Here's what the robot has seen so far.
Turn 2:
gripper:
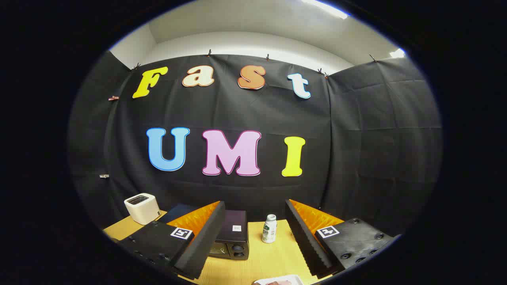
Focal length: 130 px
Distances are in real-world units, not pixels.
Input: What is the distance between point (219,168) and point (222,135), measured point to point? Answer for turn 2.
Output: 9.1 inches.
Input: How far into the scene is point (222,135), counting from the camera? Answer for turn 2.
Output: 30.4 inches.
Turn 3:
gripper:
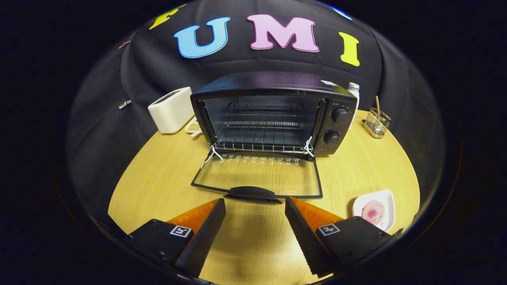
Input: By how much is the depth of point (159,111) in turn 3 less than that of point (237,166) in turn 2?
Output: 16.6 inches.
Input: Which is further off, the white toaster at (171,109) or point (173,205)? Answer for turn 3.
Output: The white toaster at (171,109).
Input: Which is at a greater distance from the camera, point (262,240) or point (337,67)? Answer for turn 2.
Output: Point (337,67).
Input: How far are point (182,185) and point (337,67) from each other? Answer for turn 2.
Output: 88.0 inches.
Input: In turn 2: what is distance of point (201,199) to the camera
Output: 28.0 inches.
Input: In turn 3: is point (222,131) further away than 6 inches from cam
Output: Yes.
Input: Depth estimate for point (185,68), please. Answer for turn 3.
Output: 19.8 inches.
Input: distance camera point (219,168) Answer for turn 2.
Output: 29.7 inches.
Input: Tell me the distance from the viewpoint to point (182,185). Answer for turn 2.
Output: 27.3 inches.
